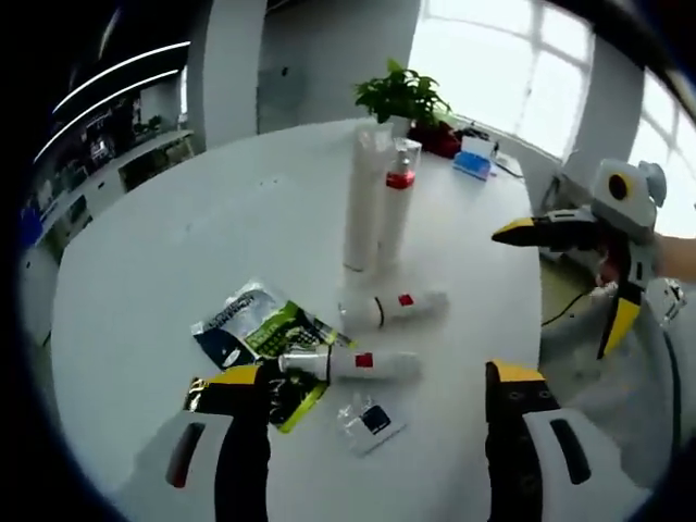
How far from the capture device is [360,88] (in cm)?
73.0

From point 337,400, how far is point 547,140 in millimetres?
2429

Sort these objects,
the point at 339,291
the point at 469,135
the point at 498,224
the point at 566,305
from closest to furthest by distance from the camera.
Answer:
the point at 339,291 → the point at 498,224 → the point at 469,135 → the point at 566,305

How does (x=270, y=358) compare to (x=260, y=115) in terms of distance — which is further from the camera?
(x=260, y=115)

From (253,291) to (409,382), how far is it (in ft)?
0.664

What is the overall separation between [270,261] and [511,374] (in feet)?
0.973

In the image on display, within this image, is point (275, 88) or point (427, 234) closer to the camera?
point (427, 234)

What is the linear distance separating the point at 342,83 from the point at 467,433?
2.845 meters

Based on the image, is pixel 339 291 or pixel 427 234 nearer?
pixel 339 291

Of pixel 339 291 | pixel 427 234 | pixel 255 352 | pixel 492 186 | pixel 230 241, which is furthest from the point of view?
pixel 492 186

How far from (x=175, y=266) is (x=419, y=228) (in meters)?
0.412

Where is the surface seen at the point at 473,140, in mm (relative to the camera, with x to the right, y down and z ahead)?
(360, -449, 664)

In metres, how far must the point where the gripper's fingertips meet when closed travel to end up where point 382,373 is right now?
0.069

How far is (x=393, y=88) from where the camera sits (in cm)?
69.7

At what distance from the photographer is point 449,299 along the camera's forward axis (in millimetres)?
286

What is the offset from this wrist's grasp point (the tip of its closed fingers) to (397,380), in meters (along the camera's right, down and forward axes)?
(0.028, 0.057, 0.078)

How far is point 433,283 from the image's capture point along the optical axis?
30.3cm

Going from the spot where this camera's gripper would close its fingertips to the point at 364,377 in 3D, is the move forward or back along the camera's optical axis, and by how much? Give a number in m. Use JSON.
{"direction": "forward", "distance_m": 0.074}

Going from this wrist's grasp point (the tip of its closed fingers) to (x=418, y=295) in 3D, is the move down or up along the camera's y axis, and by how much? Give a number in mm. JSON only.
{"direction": "up", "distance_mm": 21}

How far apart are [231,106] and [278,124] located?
0.929 meters

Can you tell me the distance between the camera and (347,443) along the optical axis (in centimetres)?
15.3

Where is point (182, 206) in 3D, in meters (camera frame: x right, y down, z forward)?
(-0.426, -0.140, 0.373)

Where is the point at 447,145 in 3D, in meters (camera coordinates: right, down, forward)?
(0.299, -0.484, 0.777)

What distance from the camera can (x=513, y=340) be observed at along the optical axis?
24.6 cm

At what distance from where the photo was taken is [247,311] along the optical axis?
0.229 metres

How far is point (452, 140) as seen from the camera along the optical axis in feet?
2.572

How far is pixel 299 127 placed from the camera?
0.987m
